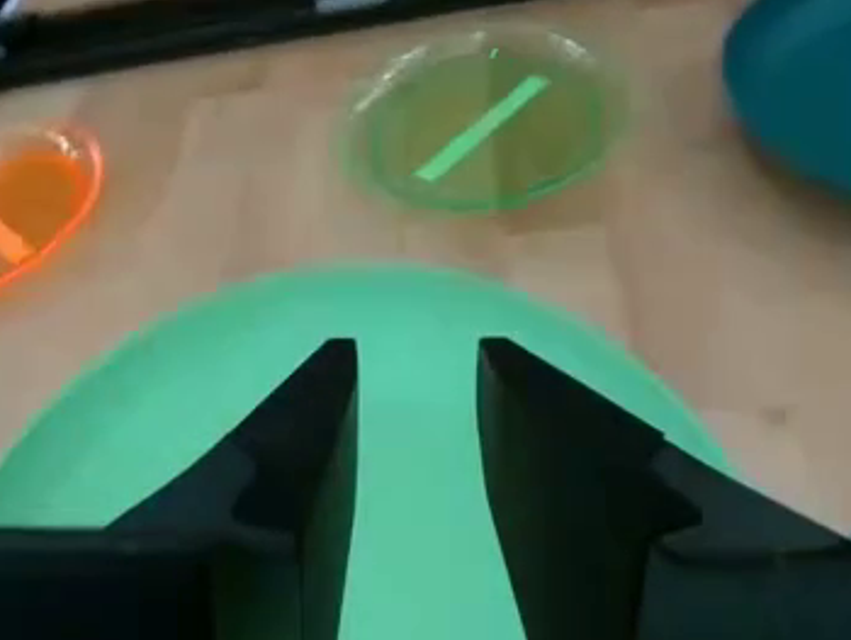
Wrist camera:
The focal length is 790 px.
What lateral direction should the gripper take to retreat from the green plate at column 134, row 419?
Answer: right
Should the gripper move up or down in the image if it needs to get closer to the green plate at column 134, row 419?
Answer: down
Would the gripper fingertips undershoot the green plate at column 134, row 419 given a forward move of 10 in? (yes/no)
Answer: no
